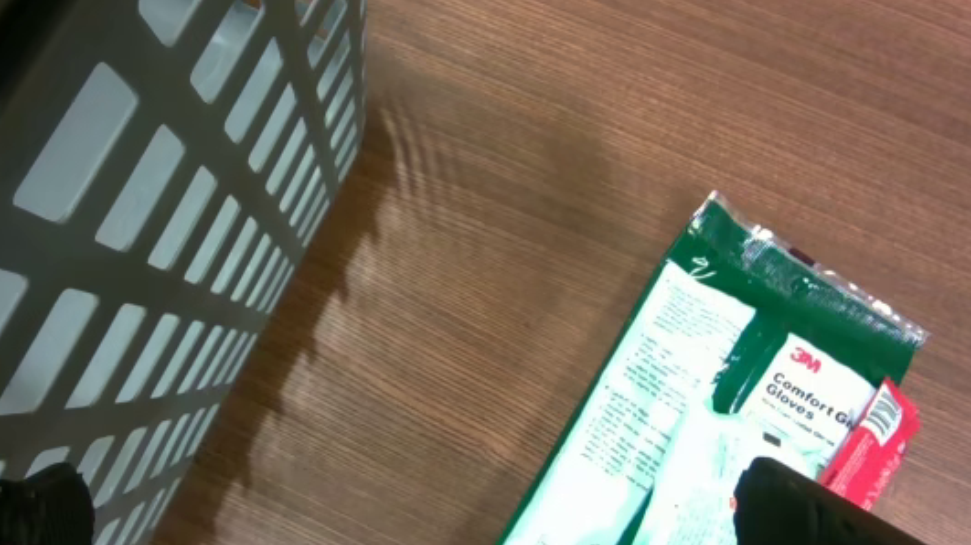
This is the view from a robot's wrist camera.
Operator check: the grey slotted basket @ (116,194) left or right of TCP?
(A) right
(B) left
B
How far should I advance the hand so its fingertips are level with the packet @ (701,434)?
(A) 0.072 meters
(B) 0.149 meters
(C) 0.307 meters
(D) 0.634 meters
B
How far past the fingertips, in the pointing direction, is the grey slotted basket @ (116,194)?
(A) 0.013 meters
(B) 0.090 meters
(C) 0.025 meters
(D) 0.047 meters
D
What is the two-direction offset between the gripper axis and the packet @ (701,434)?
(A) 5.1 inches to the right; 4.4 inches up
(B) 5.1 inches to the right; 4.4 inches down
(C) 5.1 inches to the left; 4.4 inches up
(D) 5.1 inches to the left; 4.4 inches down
B
